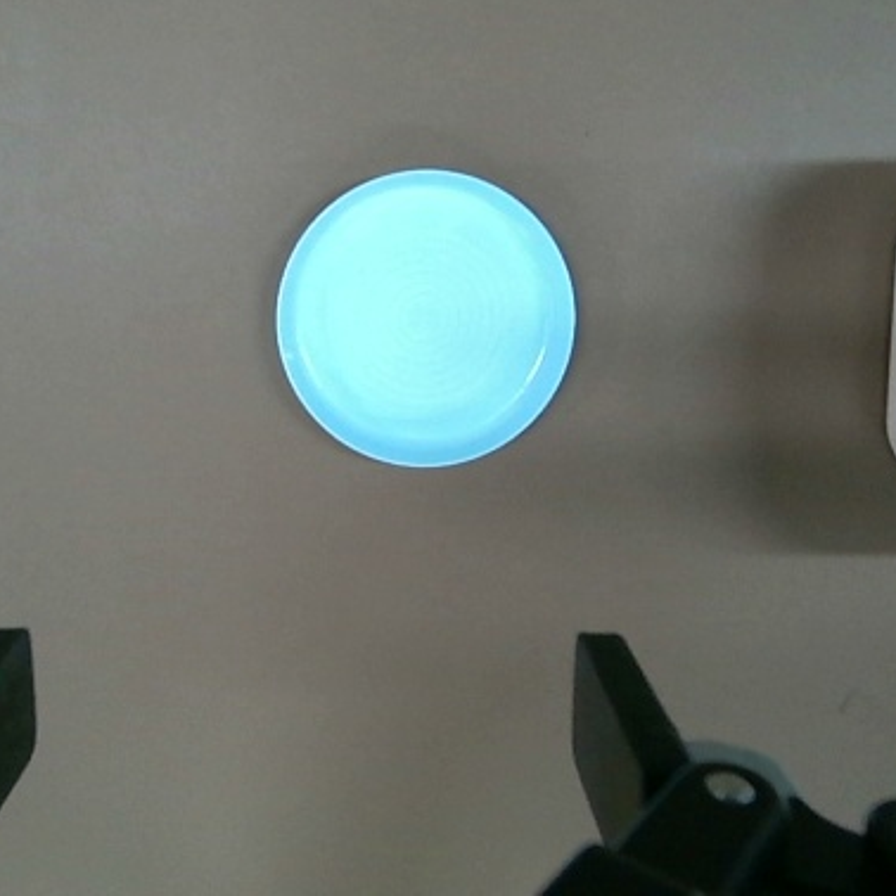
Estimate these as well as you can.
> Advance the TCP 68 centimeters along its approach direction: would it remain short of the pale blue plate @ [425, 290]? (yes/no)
no
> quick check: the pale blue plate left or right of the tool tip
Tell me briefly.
Right!
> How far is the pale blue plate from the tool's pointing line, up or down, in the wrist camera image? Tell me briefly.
5.5 centimeters up relative to the gripper axis.
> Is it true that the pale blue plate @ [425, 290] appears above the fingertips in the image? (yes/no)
Yes.
